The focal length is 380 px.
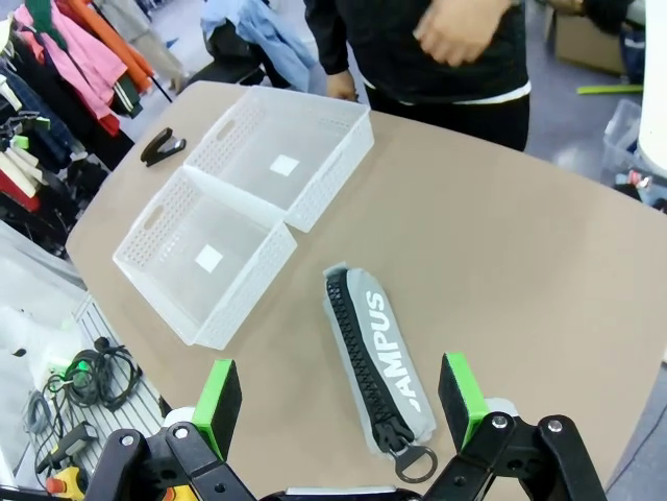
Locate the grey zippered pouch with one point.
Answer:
(378, 349)

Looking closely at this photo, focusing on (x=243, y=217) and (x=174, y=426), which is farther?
(x=243, y=217)

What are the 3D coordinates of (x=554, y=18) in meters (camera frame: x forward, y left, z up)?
(1.455, -1.158, 1.258)

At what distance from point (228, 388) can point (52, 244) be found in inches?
116.52

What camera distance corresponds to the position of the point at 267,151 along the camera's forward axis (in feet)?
2.252

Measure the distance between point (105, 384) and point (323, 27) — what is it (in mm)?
922

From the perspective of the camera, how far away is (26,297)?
1.568 m

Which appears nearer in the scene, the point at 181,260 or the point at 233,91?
the point at 181,260

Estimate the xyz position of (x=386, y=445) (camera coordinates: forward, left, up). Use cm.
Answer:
(32.6, -4.9, -17.5)

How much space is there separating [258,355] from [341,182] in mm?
283

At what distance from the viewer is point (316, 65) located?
2192mm

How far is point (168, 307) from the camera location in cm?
54.9

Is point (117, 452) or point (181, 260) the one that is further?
point (181, 260)

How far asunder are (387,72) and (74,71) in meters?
1.511

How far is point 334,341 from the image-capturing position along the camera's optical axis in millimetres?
472

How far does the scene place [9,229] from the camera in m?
1.614

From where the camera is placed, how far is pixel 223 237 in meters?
0.623

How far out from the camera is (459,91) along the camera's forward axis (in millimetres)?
597
